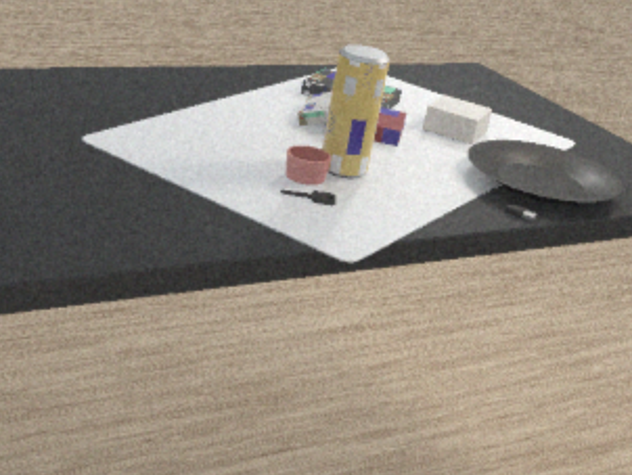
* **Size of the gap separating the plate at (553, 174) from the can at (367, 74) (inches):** 4.7
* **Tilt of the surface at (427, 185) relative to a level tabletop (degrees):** 0
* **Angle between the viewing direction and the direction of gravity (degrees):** 65
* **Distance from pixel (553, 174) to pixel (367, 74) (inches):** 11.3
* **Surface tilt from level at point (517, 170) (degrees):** 2
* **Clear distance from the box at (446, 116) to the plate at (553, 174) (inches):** 1.2
